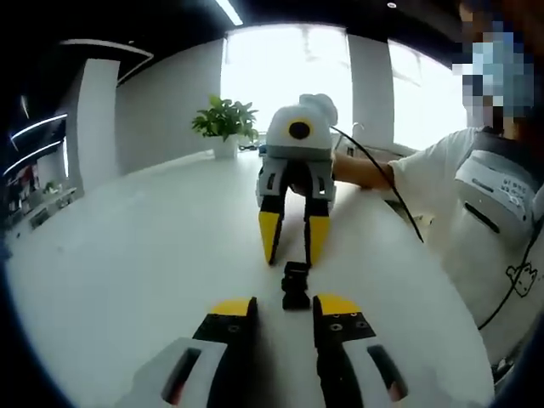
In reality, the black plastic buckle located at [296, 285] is 2.1 cm wide.
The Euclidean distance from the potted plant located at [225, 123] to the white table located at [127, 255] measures 84.1 cm.
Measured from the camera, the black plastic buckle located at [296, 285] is 13.8 cm away.
